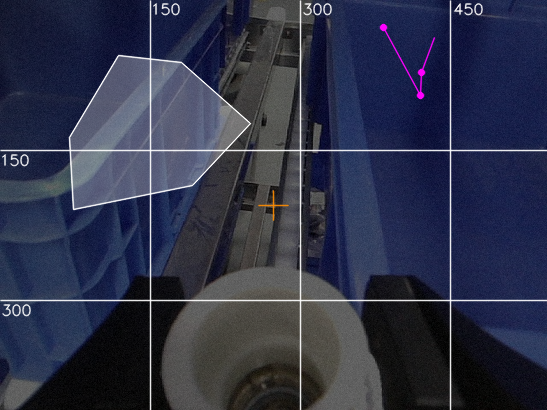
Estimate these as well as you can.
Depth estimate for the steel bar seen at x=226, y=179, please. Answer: I'd say 47.8 cm.
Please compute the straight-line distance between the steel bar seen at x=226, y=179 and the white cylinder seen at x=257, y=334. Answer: I'd say 38.2 cm.
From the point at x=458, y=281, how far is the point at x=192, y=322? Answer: Around 35.9 cm.
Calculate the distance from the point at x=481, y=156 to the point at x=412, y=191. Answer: It comes to 13.0 cm.
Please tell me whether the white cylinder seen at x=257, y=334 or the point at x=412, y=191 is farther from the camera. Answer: The farther one is the point at x=412, y=191.
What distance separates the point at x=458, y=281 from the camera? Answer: Somewhere near 39.4 cm.
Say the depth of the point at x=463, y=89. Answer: About 54.9 cm.
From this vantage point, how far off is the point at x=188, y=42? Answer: It's about 38.7 cm away.
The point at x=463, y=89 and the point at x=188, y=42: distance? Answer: Just about 35.6 cm.
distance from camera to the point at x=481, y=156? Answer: 55.4 cm.
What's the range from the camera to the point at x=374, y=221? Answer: The camera is 20.8 cm from the point at x=374, y=221.
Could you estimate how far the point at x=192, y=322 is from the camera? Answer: About 9.1 cm.
